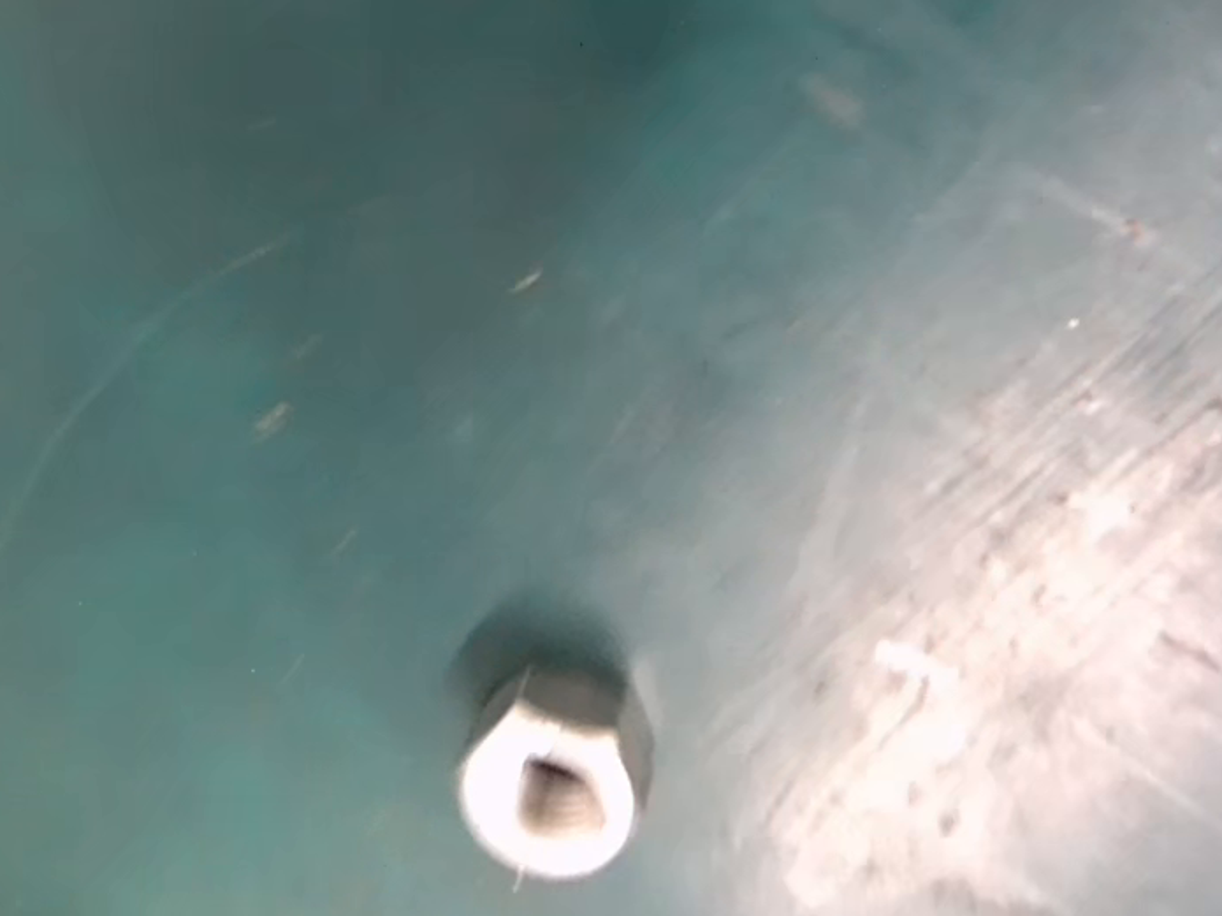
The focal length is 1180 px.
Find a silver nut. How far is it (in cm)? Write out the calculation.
Position in the image: (560, 737)
Edges: (527, 875), (583, 672)
Apparent span = √((583 - 527)² + (875 - 672)²) = 211 px
True span ≈ 2.7 cm
Depth = focal length · true span / apparent span = 1180 · 2.7 / 211 = 15.1 cm
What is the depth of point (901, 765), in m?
0.158
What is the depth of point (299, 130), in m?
0.140
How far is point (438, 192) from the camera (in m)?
0.139
